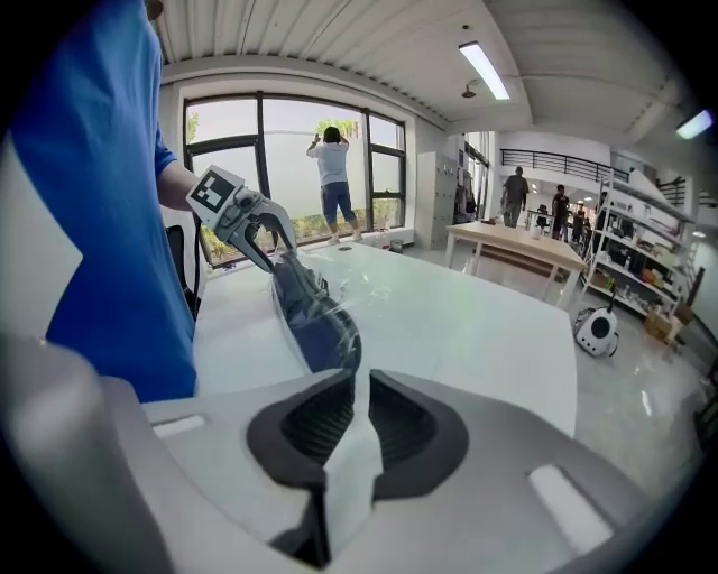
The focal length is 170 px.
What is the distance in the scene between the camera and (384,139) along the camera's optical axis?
245.1 centimetres

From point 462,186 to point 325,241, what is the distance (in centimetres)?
335.9

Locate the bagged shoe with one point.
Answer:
(314, 318)

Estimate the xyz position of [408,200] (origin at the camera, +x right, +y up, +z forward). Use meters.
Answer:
(0.955, 1.659, 3.039)

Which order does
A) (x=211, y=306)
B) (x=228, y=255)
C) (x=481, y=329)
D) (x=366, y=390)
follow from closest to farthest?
(x=366, y=390) < (x=481, y=329) < (x=211, y=306) < (x=228, y=255)

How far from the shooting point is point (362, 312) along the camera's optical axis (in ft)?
0.995

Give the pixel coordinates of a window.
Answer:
(294, 168)

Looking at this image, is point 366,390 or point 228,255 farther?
point 228,255

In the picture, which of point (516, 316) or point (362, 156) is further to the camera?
point (362, 156)

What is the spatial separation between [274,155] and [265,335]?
2.392 meters

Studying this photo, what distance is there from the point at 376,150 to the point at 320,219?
60.84 inches

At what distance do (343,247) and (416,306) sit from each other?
1.419 feet

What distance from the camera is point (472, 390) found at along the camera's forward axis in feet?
0.505

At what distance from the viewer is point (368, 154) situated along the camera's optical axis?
2325 mm

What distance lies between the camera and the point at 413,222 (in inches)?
124.05

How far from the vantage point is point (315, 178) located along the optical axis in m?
2.084

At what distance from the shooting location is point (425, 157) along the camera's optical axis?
2.425 m

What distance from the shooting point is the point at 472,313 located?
27.8 cm

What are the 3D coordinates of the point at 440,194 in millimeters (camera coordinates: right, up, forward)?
(1450, 1635, 2680)
